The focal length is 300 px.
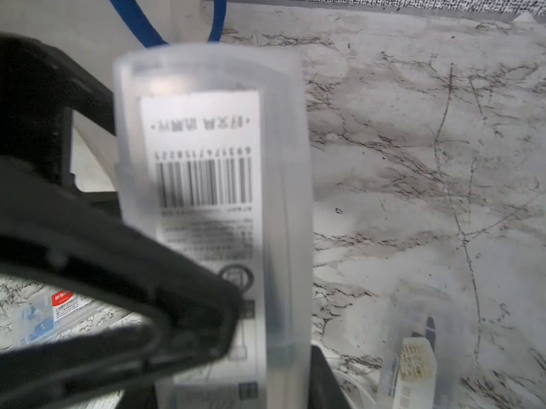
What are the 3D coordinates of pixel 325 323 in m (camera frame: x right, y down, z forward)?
(0.041, 0.092, 0.255)

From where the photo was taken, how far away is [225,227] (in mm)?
63

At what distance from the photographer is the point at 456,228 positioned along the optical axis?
11.12 inches

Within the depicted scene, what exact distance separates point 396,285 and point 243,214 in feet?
0.774

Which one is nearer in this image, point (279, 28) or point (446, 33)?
point (446, 33)

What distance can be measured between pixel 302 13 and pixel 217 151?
46.0cm

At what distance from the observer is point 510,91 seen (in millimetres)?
342

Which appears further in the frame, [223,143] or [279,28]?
[279,28]

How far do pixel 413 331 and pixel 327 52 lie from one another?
1.040ft

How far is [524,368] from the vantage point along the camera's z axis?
235 mm

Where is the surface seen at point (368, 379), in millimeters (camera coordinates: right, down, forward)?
(69, 123, 236)

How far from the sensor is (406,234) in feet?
0.930

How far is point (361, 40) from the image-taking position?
401 millimetres

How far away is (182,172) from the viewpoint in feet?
0.193

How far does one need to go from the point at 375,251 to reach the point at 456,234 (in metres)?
0.067

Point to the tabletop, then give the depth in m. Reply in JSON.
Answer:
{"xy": [456, 129], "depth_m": 0.328}

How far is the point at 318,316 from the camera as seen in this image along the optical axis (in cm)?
25.8

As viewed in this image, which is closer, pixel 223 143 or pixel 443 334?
pixel 223 143
